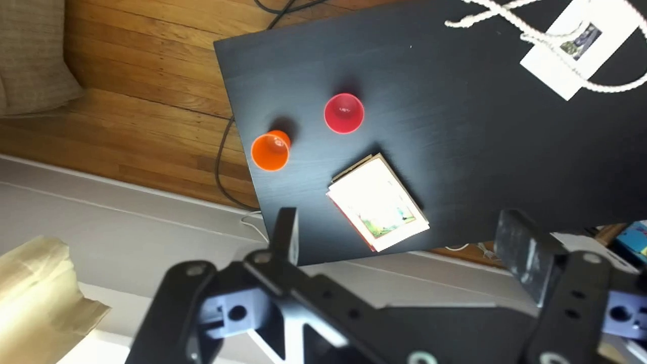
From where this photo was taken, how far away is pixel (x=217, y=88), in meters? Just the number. 1.242
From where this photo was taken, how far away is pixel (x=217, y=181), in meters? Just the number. 1.360
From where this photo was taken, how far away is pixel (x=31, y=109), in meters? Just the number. 1.102
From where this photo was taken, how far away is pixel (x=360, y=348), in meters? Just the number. 0.073
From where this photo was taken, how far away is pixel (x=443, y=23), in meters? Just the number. 0.711
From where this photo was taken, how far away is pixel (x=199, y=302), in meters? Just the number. 0.094
